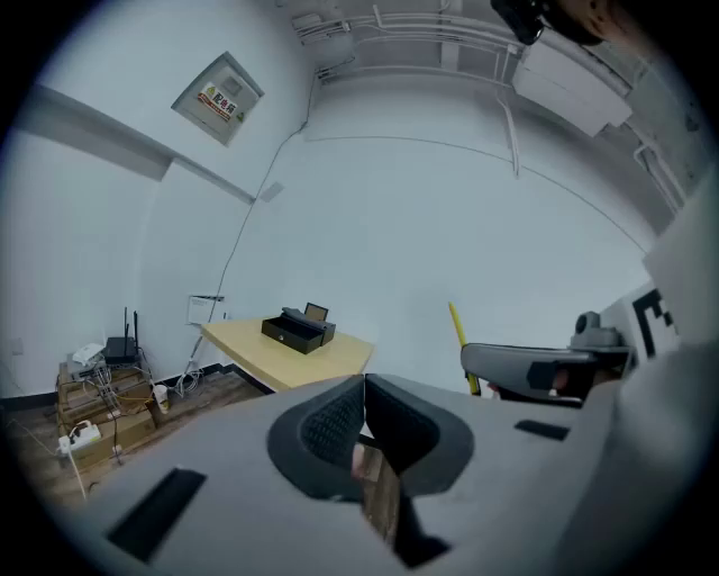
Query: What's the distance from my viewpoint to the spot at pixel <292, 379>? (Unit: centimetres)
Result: 41.9 centimetres
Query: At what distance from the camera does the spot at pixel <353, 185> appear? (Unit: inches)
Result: 40.1 inches
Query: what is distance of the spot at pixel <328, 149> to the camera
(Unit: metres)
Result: 1.085 metres
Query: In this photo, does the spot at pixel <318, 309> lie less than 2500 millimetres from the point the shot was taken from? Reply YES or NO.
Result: YES
